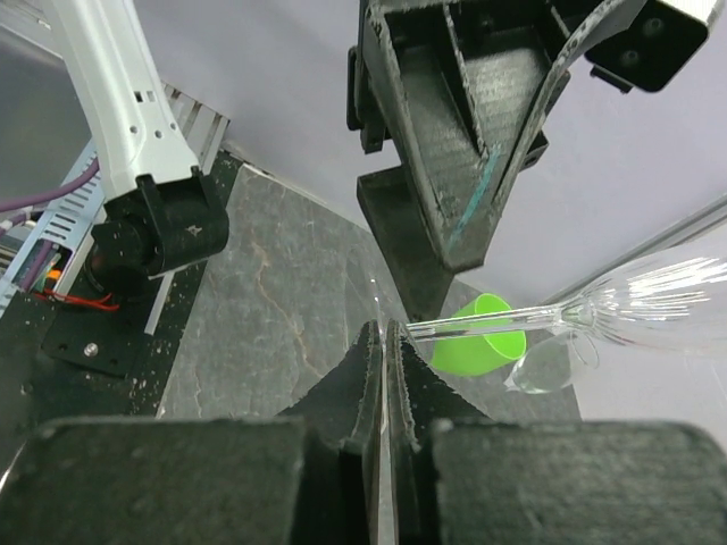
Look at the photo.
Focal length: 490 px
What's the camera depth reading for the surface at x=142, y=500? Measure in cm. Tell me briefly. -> The depth is 3.2 cm.
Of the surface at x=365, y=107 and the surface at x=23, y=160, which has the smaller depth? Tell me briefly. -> Going with the surface at x=365, y=107.
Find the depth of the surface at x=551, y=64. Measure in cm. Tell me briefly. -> The depth is 16.1 cm.
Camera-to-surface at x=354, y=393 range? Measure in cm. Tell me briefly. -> 8.9 cm from the camera.
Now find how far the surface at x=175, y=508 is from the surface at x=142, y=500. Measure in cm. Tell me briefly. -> approx 0.2 cm
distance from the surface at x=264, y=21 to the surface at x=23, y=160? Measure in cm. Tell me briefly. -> I get 30.7 cm.
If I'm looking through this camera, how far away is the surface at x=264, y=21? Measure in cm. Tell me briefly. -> 59.9 cm.
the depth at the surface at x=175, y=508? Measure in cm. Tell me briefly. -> 3.1 cm from the camera.
